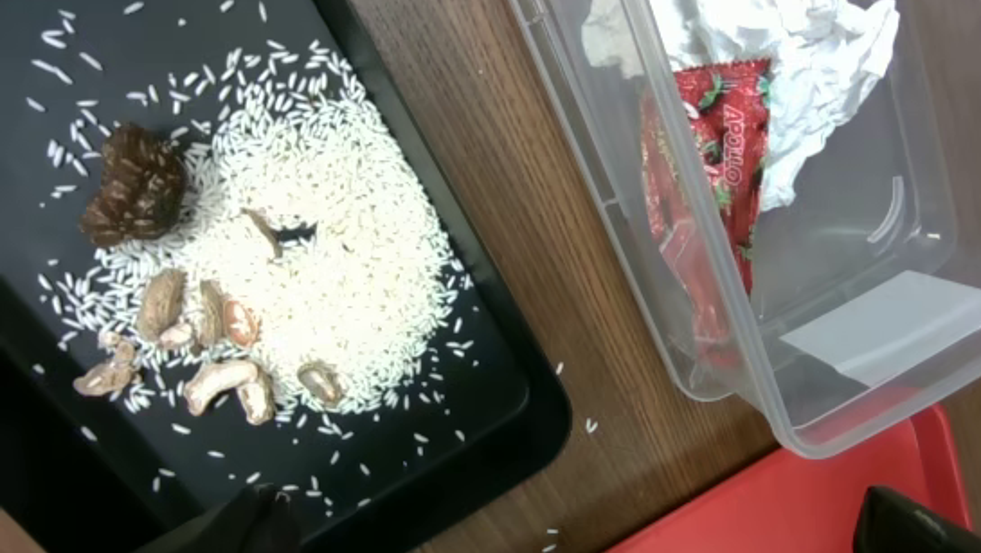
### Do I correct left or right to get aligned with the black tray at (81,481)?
Left

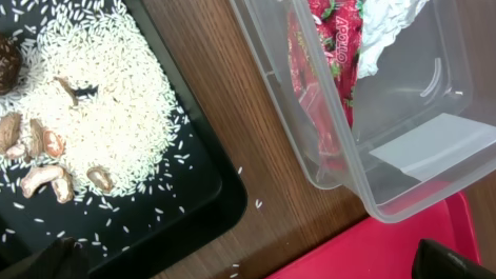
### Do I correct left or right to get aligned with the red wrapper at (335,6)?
Right

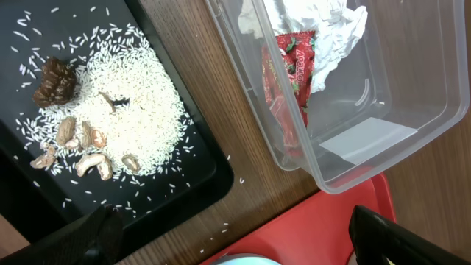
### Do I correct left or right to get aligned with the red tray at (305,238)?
Right

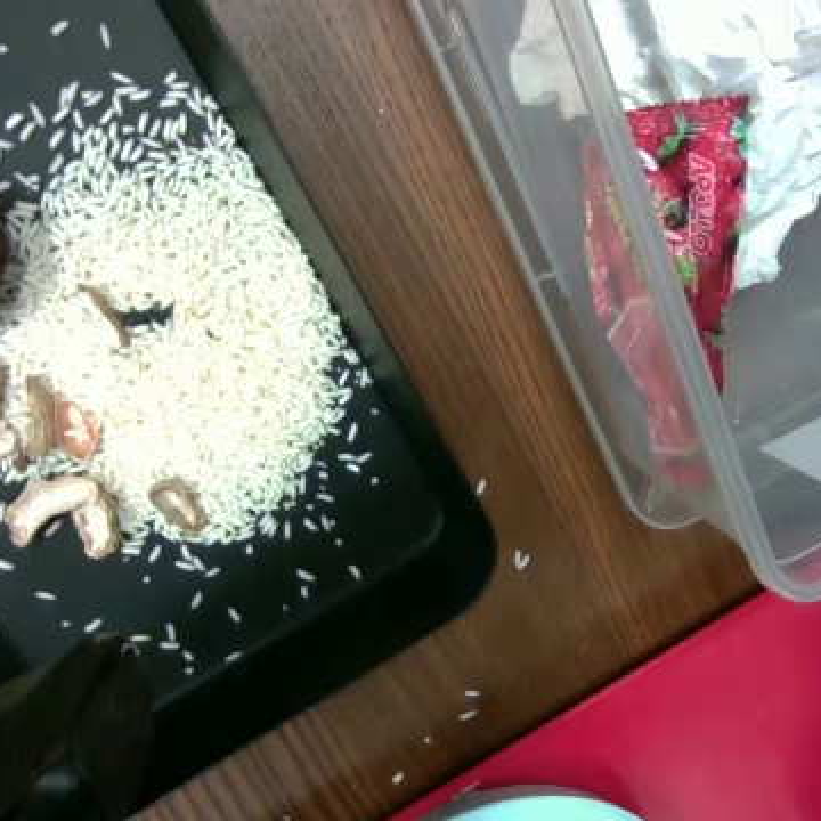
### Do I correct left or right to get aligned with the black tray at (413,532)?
Left

